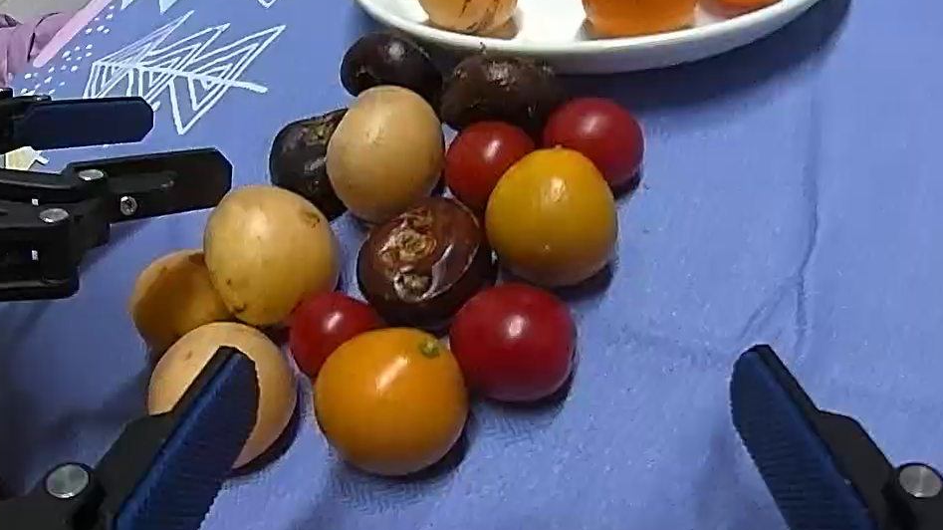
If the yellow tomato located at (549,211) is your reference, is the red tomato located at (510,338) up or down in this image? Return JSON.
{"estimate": "down"}

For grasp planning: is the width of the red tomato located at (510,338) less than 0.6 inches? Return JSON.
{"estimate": false}

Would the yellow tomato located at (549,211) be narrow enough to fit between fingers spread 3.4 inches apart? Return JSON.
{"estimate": true}

